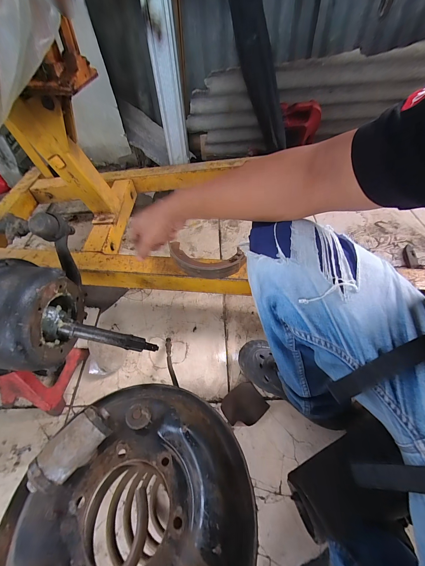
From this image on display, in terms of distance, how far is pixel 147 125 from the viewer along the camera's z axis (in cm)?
116.1

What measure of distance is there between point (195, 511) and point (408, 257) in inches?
38.42

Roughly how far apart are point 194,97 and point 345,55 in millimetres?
575

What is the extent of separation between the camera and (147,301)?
0.801 m

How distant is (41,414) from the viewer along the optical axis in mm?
603

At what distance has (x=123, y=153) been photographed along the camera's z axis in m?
1.259

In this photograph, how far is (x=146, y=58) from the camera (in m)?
1.007

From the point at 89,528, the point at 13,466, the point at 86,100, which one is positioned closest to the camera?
the point at 89,528

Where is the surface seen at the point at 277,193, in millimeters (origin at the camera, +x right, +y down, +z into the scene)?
(82, -114, 304)

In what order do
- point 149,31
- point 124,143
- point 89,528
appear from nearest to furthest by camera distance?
point 89,528, point 149,31, point 124,143

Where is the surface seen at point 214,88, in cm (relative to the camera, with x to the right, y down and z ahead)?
(0.9, -79.6, 98.3)

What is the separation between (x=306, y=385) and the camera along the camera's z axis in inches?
17.13

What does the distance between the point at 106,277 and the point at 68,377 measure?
27.9cm

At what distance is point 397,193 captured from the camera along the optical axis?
236 mm

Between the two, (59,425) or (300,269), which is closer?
(300,269)

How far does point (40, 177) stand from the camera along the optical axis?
3.229 feet

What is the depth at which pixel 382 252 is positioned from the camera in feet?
2.902

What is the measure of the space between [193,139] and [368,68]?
0.763 meters

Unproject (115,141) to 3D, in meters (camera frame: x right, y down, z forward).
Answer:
(-0.484, -0.706, 1.195)

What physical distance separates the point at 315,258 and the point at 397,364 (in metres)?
0.156

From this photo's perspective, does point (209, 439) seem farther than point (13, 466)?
No

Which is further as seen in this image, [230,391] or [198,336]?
[198,336]

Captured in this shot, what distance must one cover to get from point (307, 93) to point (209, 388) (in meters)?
1.175
